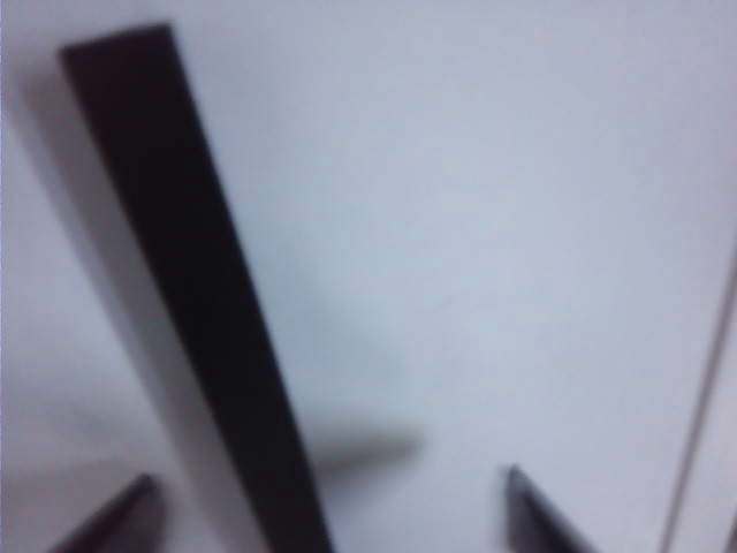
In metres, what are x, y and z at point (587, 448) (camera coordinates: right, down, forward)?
(0.051, 0.041, 0.127)

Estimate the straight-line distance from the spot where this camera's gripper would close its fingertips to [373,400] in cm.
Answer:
2.3

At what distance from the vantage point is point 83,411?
0.099m

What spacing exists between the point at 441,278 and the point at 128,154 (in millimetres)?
57

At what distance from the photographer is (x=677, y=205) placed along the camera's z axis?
0.095 meters

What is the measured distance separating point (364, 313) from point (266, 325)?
0.019 meters

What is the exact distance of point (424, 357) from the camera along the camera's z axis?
10.9cm

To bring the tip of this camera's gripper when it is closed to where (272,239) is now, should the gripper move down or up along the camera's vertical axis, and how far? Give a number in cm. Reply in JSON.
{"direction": "up", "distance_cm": 4.5}

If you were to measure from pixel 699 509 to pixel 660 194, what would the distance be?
0.100 meters

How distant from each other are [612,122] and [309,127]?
0.162 ft

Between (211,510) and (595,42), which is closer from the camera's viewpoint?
(595,42)

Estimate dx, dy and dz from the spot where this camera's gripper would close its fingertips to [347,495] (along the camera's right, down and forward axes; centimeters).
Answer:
(0.2, 1.4, 2.9)

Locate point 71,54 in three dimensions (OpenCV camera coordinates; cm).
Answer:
(-4.2, -3.0, 7.1)

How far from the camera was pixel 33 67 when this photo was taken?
0.071 m

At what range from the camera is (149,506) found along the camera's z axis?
89 mm

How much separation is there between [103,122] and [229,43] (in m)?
0.022

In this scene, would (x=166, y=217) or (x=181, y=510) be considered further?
(x=181, y=510)

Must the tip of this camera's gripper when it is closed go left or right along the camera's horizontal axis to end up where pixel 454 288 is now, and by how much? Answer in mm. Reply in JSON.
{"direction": "right", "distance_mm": 24}

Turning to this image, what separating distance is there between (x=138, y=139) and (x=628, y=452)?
126mm

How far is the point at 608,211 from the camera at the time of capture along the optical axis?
0.310ft

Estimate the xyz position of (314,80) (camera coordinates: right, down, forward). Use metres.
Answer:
(-0.010, -0.030, 0.079)

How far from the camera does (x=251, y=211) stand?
8.6 centimetres

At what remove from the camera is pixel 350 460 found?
0.389 feet

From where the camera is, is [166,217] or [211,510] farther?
[211,510]

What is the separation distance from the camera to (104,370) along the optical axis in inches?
3.76
